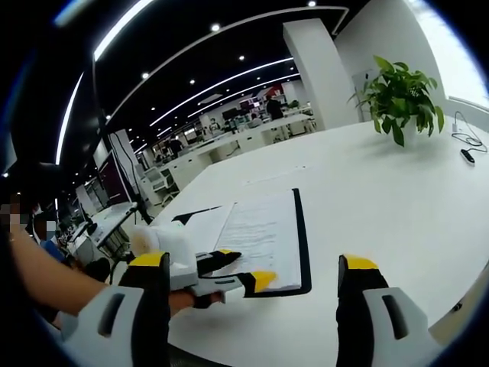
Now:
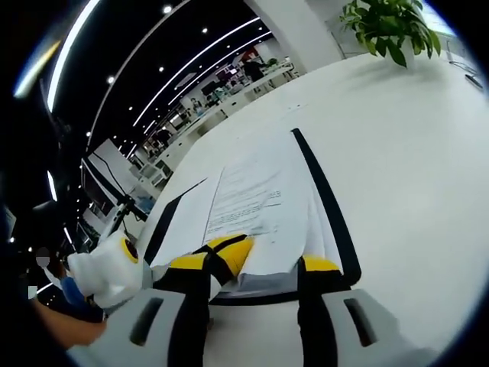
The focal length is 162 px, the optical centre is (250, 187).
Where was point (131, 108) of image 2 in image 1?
[153, 108]
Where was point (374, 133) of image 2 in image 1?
[349, 206]
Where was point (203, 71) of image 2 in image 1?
[229, 95]
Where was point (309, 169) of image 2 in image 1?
[297, 223]
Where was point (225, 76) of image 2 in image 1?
[247, 106]
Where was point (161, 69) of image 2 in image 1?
[192, 81]
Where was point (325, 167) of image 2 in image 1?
[307, 224]
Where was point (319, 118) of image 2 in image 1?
[316, 184]
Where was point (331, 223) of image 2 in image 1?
[301, 258]
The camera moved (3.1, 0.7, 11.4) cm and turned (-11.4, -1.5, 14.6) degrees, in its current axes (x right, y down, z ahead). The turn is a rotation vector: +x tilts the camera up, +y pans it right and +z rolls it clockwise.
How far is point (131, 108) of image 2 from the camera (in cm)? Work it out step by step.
Same point in image 1: (153, 108)
Lens distortion: too large to triangulate
Depth ≈ 350.2 cm
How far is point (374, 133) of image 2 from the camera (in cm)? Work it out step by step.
Same point in image 1: (349, 206)
Lens distortion: too large to triangulate
Depth ≈ 18.7 cm
